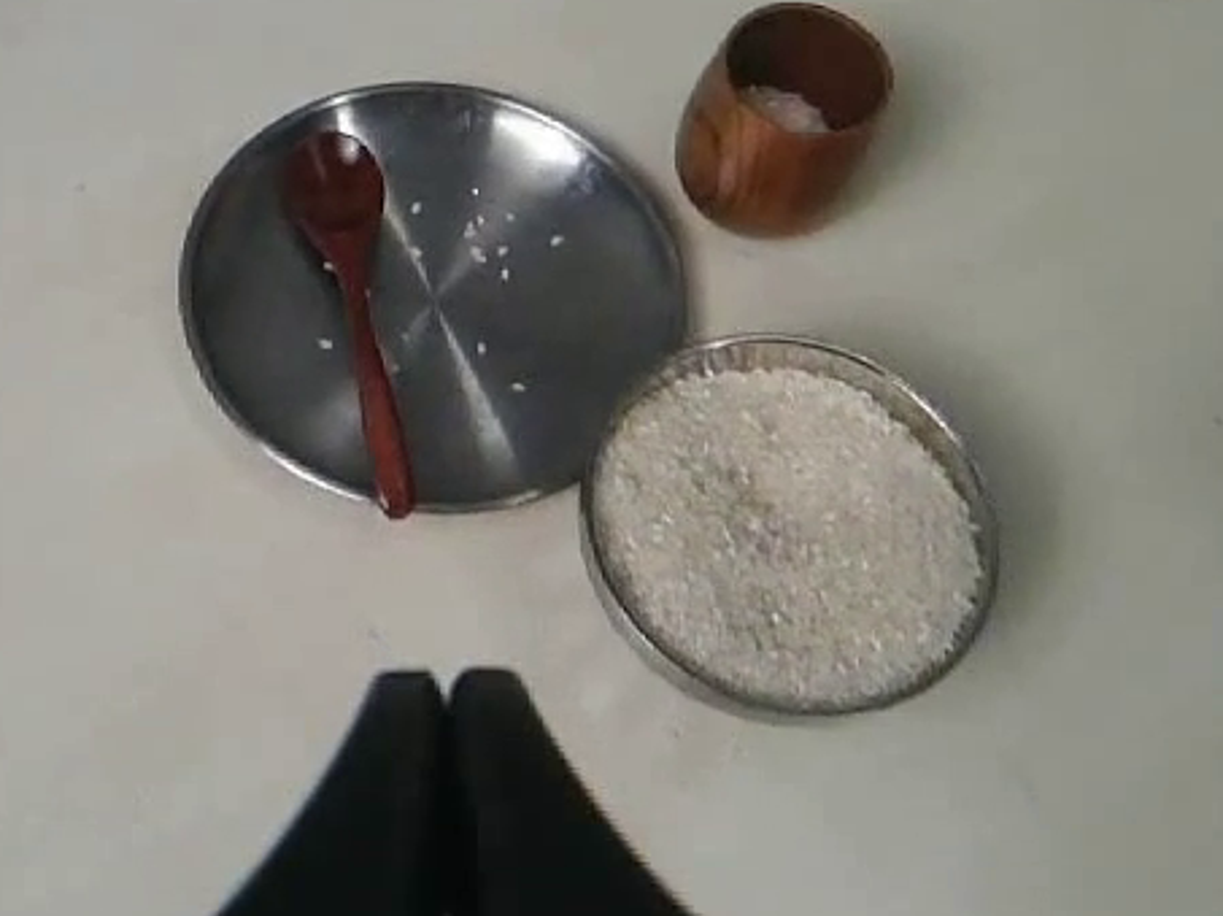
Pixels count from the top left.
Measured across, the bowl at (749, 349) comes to 14 centimeters.
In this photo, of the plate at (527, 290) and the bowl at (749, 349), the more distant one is the plate.
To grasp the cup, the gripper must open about 7 centimeters.
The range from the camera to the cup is 52 centimeters.
